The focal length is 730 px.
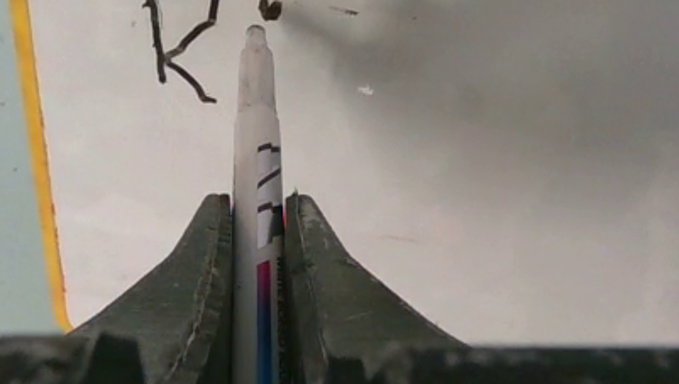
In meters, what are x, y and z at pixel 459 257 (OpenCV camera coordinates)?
(0.037, 0.020, 0.238)

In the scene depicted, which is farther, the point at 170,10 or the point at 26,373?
the point at 170,10

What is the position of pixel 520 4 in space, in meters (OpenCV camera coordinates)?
(0.043, -0.045, 0.176)

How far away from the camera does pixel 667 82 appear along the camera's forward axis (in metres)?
0.18

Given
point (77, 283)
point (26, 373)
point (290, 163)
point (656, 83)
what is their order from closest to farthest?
point (26, 373) < point (656, 83) < point (290, 163) < point (77, 283)

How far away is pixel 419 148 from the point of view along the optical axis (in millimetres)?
210

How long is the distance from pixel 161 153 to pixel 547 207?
118mm

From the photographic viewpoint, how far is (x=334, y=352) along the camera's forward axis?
74 mm

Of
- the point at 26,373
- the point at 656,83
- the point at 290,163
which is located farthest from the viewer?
the point at 290,163

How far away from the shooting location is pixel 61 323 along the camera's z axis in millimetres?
301

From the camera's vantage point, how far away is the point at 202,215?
0.418 ft

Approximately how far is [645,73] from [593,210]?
0.156 feet

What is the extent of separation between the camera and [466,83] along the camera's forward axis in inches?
7.64

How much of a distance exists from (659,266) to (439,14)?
0.10m

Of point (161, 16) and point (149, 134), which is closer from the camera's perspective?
point (161, 16)

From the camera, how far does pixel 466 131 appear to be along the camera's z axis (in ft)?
0.67

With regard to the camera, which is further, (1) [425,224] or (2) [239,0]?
(1) [425,224]

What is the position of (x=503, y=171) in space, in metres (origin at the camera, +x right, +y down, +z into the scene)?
(0.045, -0.006, 0.211)

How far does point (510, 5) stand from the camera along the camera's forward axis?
6.96 inches

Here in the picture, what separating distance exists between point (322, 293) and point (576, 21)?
0.11 metres

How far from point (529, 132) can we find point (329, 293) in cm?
12.2

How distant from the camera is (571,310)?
0.808ft
